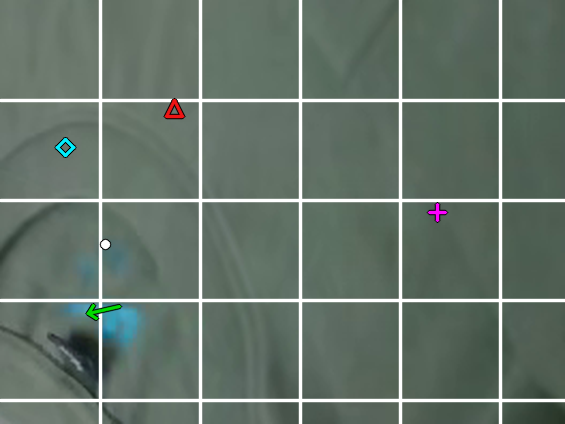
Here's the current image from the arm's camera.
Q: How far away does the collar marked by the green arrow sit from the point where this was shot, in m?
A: The collar marked by the green arrow has a depth from the camera of 0.343 m.
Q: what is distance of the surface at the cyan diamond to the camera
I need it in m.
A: The surface at the cyan diamond has a depth from the camera of 0.353 m.
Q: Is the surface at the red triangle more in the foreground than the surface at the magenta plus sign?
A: no
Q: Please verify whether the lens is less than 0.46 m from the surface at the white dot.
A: yes
